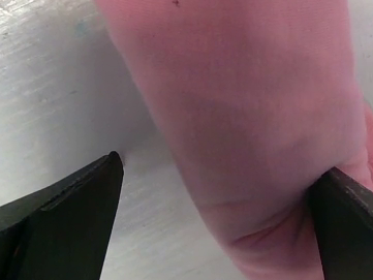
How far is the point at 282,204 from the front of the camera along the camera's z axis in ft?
0.464

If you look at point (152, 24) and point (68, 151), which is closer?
point (152, 24)

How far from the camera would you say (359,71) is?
154mm

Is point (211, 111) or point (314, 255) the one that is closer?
point (211, 111)

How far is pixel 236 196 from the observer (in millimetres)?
139

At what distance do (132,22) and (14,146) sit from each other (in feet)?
0.219

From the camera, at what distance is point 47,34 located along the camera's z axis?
136 mm

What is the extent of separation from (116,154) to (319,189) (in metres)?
0.074

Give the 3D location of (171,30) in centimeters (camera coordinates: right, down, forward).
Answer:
(-0.4, -3.2, 11.8)

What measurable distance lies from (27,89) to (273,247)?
0.338ft

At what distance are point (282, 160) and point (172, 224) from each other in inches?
2.46

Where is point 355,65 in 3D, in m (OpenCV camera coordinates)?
(0.066, -0.029, 0.152)

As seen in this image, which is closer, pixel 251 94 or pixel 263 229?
pixel 251 94

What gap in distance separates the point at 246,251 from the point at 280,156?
0.131 feet

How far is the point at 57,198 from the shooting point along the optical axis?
0.345 feet

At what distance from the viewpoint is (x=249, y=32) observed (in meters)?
0.119

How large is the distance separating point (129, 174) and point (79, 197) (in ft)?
0.158

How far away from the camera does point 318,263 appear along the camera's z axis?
0.153m

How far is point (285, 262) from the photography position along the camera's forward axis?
15.1 centimetres

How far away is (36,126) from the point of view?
149mm

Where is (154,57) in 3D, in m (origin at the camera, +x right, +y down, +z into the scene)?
(-0.009, -0.025, 0.122)
